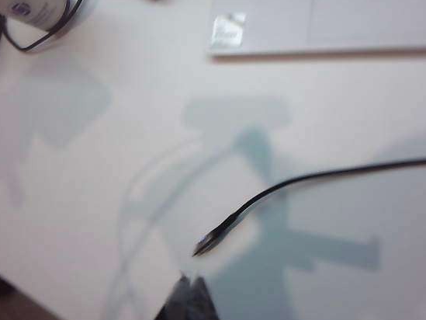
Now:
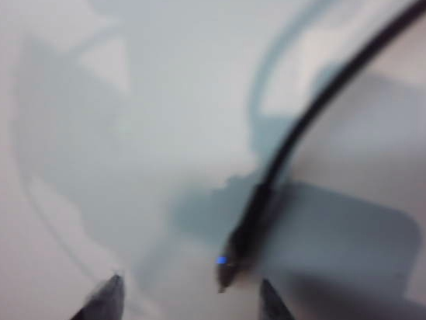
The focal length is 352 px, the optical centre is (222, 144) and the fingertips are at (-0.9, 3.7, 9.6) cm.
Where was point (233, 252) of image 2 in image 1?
[210, 236]
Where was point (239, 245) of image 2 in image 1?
[215, 233]
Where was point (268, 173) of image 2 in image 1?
[240, 208]
